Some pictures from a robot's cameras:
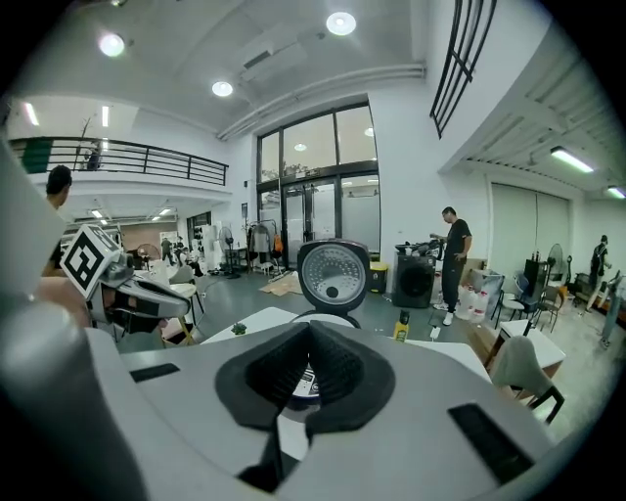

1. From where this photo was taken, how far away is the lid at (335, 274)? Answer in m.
0.52
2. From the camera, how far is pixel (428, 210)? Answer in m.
2.32
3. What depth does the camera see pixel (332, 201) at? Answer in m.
3.44
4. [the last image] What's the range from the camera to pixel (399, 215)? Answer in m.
2.61
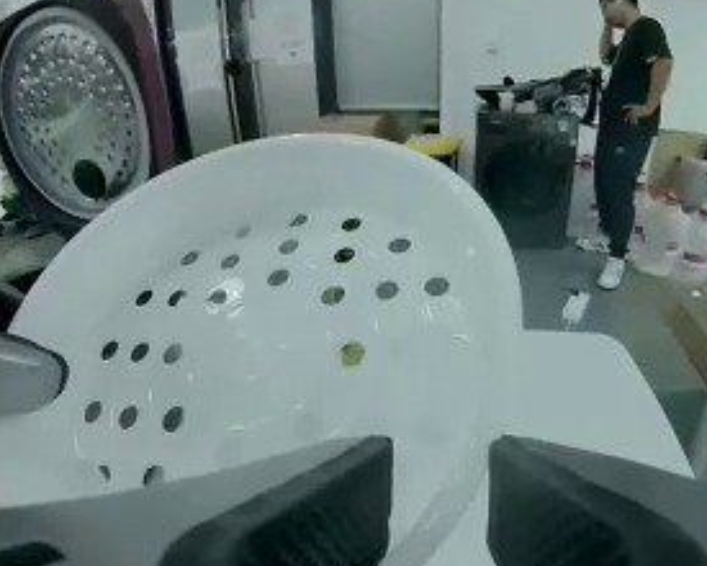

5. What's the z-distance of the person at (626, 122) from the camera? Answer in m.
1.53
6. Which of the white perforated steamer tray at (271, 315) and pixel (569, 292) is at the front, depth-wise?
white perforated steamer tray at (271, 315)
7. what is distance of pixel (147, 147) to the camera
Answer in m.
0.36
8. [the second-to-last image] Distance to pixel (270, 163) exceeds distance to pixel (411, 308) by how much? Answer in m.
2.06
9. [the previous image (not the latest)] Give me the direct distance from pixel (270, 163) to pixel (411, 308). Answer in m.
4.94
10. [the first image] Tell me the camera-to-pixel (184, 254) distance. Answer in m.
4.14
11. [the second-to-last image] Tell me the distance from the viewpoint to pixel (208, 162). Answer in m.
3.61
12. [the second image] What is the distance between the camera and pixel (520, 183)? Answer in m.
2.07
